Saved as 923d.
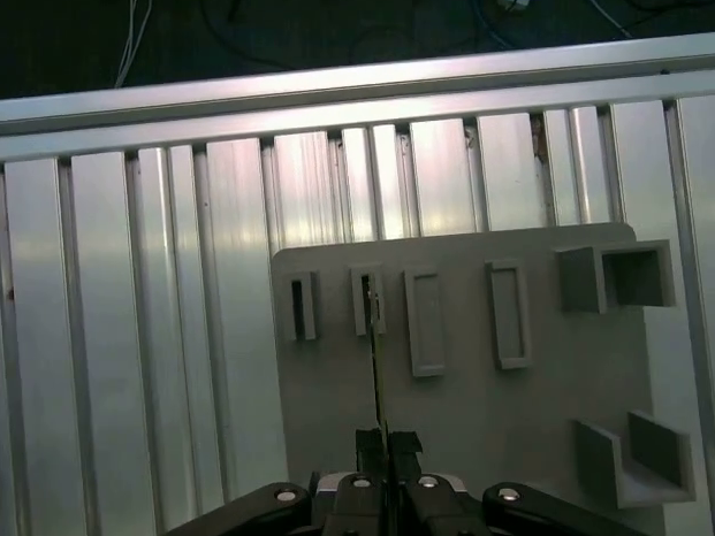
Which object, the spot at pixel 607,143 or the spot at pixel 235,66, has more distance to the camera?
the spot at pixel 235,66
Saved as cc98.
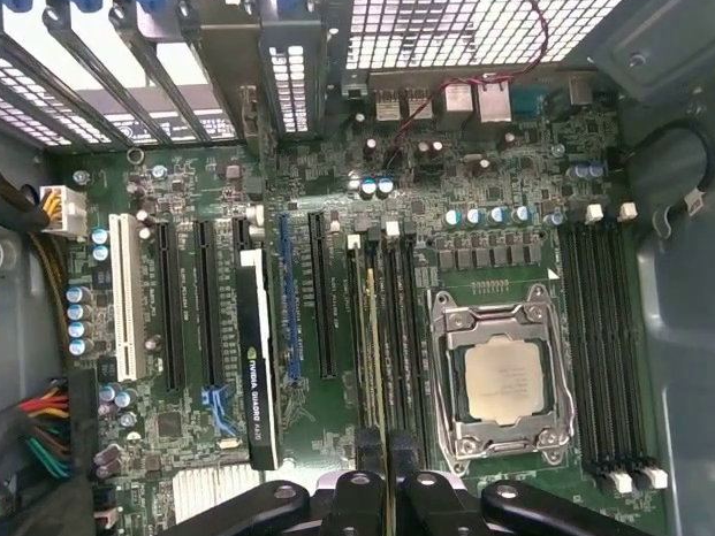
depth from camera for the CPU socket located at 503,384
250 mm
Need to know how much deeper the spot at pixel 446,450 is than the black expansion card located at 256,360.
70 mm
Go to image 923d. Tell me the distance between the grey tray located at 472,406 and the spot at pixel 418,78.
191 mm
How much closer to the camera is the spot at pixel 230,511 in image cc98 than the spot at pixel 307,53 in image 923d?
1009 mm
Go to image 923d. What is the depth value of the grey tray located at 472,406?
252 mm
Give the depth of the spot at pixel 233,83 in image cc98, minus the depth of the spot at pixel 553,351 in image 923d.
-69 mm
